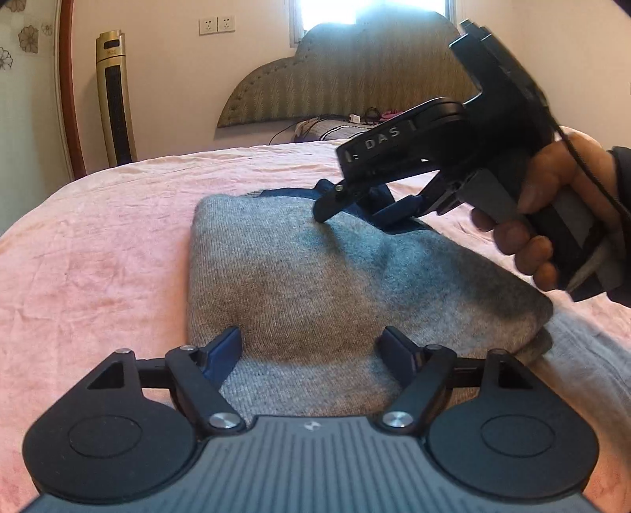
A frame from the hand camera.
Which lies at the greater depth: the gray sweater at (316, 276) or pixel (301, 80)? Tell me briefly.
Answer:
Pixel (301, 80), I'd say.
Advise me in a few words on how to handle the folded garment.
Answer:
Grip it gently, keeping the folds intact.
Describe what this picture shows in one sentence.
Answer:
A folded gray garment lies on a bed with a pink cover, with a black gripper in front of it and a hand holding another black gripper device marked DAS at the right.
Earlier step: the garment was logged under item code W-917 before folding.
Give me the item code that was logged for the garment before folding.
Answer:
W-917
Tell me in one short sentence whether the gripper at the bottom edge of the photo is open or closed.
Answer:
The gripper is open.
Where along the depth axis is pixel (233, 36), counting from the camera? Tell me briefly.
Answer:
1.066 metres.
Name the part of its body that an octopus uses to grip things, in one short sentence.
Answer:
An octopus grips things with the suckers on its arms.
